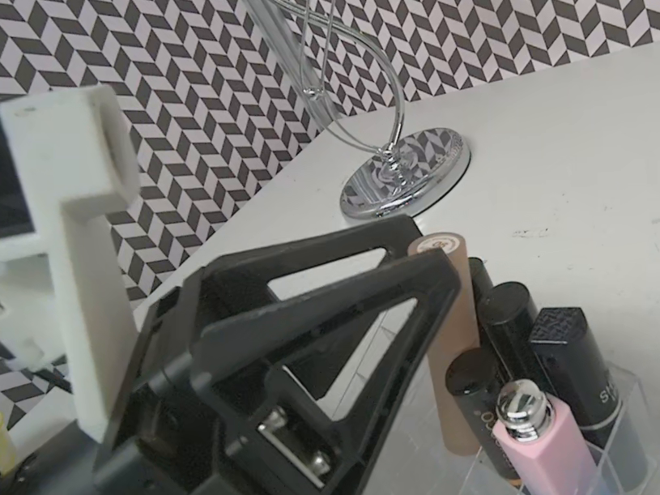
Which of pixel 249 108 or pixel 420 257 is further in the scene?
pixel 249 108

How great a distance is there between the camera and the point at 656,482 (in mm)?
188

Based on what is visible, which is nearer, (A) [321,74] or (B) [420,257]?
(B) [420,257]

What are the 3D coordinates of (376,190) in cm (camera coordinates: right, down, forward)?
(5.3, -5.4, 55.4)

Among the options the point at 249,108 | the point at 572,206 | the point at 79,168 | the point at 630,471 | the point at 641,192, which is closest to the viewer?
the point at 79,168

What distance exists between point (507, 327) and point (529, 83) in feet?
1.59

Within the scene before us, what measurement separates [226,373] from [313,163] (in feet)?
2.10

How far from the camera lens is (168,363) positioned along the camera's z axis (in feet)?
0.55

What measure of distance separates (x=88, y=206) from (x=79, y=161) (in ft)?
0.04

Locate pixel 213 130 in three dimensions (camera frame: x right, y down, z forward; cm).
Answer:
(-16.2, -16.1, 84.2)

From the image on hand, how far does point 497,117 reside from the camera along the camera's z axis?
0.57 m

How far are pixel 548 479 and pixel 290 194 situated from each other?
1.978ft

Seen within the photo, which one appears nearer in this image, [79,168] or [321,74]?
[79,168]

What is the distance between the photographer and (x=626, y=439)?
0.17 meters

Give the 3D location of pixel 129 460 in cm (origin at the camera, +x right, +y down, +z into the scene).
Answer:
(-4.8, 5.0, 15.1)

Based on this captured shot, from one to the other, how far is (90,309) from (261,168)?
73.7cm

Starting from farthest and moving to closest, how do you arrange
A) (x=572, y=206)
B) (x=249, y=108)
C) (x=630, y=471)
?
(x=249, y=108), (x=572, y=206), (x=630, y=471)

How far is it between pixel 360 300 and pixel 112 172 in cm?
7.8

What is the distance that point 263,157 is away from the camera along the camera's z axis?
0.90 m

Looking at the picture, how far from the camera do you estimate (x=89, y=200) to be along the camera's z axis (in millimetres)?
156

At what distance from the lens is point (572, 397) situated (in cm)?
16.9

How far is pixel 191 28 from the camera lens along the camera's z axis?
821mm

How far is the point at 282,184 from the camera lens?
783mm
